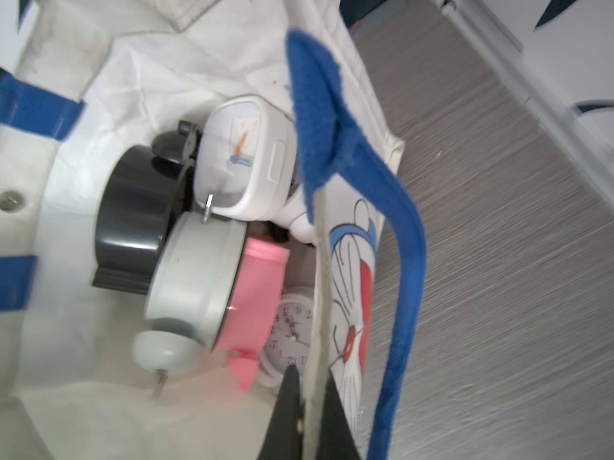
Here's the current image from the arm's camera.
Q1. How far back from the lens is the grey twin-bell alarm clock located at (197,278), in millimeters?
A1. 185

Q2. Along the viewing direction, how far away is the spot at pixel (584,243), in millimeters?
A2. 231

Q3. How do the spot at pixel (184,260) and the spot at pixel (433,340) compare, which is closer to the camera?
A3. spot at pixel (184,260)

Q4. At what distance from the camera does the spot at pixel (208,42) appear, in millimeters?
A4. 165

